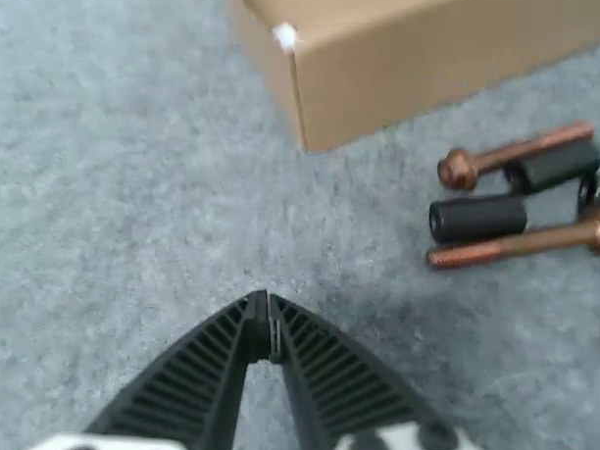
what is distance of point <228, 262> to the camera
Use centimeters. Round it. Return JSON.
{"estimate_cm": 20}

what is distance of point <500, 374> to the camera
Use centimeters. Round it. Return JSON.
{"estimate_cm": 16}

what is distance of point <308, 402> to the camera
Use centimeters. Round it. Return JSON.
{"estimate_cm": 9}

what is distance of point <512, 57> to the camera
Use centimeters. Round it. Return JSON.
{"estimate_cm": 22}

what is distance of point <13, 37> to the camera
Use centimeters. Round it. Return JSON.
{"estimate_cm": 30}

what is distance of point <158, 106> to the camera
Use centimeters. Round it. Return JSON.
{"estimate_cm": 25}

